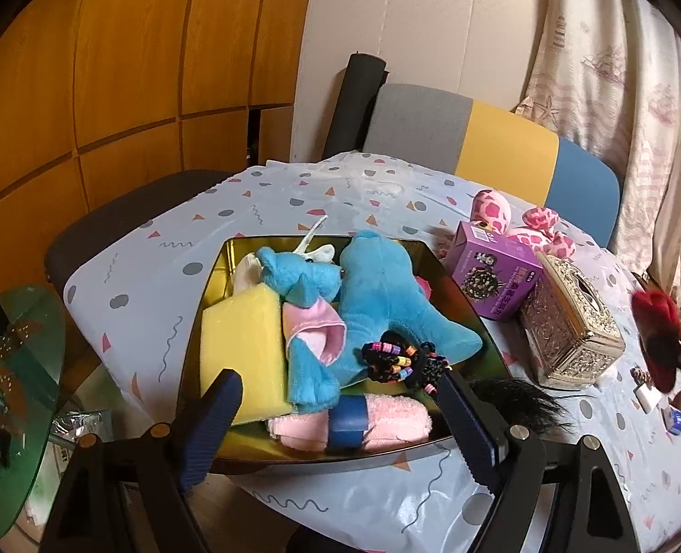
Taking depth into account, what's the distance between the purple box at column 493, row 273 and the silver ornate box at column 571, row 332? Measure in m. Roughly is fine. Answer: 0.13 meters
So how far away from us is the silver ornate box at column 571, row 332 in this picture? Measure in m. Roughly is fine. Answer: 0.23 meters
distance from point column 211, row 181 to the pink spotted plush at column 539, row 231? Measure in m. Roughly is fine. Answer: 0.77 meters
